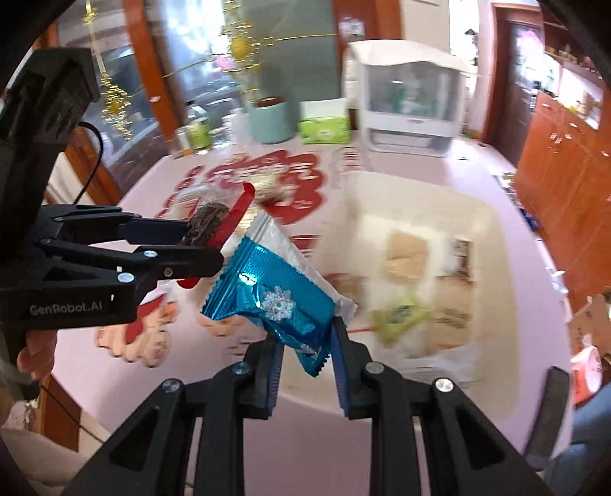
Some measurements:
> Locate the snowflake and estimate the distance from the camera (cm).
275,293, 9.2 cm
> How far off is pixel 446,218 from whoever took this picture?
~32.1 cm
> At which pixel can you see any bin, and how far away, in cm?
485,213, 27.7 cm
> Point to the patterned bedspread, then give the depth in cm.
I don't see any patterned bedspread in this image.
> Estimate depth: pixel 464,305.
~25.3 cm
